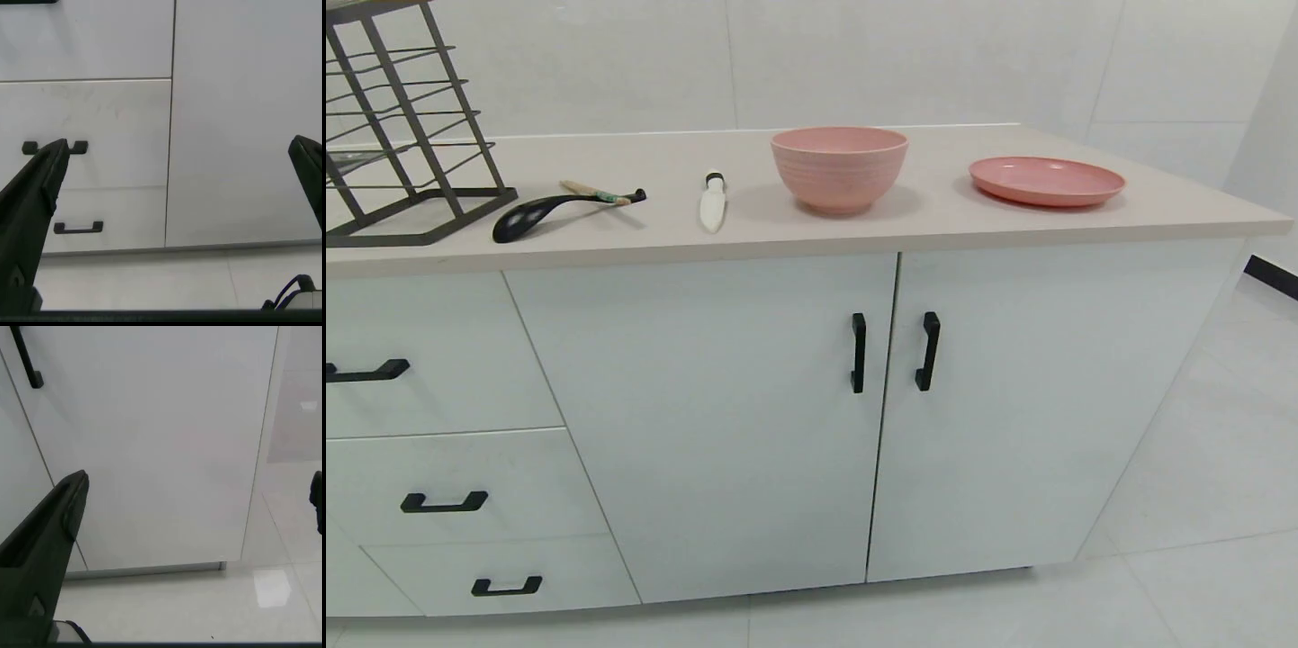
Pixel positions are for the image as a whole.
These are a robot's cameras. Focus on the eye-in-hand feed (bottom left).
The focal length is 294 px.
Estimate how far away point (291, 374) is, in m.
1.03
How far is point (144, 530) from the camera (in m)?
0.64
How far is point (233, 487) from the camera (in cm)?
57.0
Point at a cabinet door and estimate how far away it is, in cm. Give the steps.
Pixel: (156, 432)
Edges: (40, 447), (257, 447)
Apparent span = 257 − 40 = 217 px
Actual span ≈ 37.1 cm
Depth = focal length × actual span / apparent span = 294 × 37.1 / 217 = 50.3 cm
